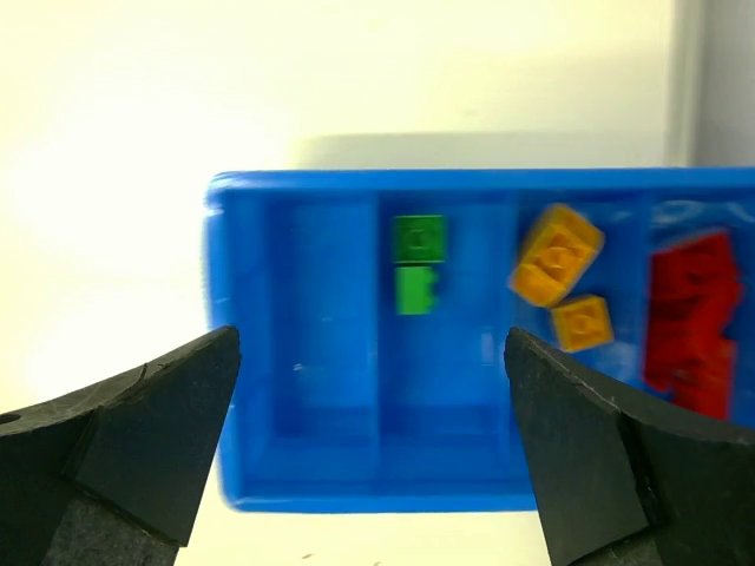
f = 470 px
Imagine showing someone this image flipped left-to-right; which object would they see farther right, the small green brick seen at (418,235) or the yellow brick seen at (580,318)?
The small green brick

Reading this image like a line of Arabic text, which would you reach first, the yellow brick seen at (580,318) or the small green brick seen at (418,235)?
The yellow brick

